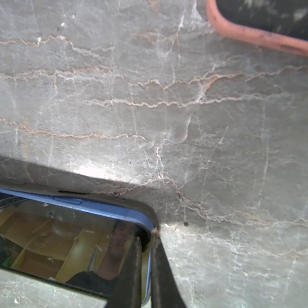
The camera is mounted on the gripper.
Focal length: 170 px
**Question:** For alignment with the pink case @ (279, 39), what lateral step should the arm take, in cm? Reply in plain English.
**Answer:** With respect to the gripper tips, the lateral displacement of the pink case @ (279, 39) is 5.2 cm to the right.

**Question:** Which ways, and how much each, should the gripper shift so its fingertips land on the black phone case @ (7, 181), in cm? Reply in plain English.
**Answer:** The displacement from the fingertips to the black phone case @ (7, 181) in the end-effector frame is 9.2 cm to the left, 1.6 cm up and 3.4 cm forward.

**Question:** Is it an upward or downward move in the gripper's image to point at the pink case @ (279, 39)? Reply in plain English.
**Answer:** In the wrist camera image, pointing straight at the pink case @ (279, 39) requires the gripper to move up.

**Question:** How far does the hand have to reach forward to get level with the pink case @ (279, 39), in cm? Reply in plain English.
**Answer:** The forward distance from the fingertips along the gripper's pointing direction to the pink case @ (279, 39) is 1.4 cm.

